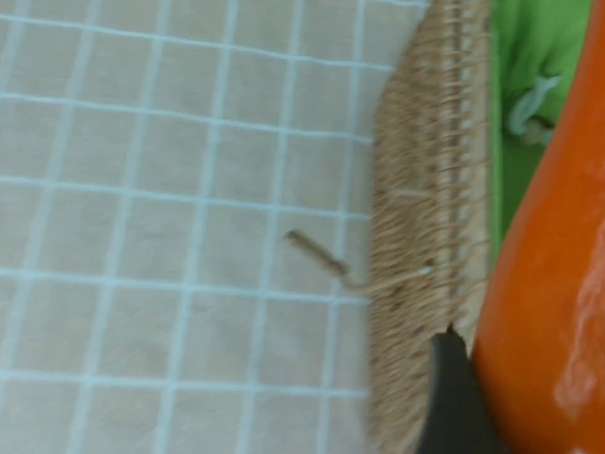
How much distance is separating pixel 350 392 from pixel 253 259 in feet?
0.299

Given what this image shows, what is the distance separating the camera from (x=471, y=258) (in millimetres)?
213

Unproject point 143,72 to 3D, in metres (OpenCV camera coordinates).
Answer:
(-0.095, -0.093, 0.353)

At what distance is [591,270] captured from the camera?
80 millimetres

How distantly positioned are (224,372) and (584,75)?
0.255 metres

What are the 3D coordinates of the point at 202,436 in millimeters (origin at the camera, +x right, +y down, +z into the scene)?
(-51, 107, 295)

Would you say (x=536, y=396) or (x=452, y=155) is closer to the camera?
(x=536, y=396)

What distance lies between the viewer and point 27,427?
0.288 meters

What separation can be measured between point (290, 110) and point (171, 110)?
71mm

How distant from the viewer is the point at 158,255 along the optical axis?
320mm

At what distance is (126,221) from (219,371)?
98 millimetres

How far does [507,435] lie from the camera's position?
0.088m

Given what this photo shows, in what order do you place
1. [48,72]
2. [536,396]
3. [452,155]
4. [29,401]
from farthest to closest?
[48,72]
[29,401]
[452,155]
[536,396]

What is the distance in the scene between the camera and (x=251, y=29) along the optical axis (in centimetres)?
37.0

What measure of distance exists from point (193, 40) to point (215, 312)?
17.0 cm

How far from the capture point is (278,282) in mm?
323

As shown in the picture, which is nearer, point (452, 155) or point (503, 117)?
point (452, 155)

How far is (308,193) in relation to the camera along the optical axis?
0.340 m

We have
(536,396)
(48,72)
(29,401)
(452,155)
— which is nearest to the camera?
(536,396)

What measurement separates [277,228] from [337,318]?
0.204 feet

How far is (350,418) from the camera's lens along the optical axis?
30.4 cm

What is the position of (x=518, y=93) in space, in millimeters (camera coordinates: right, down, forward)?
(119, -74, 311)
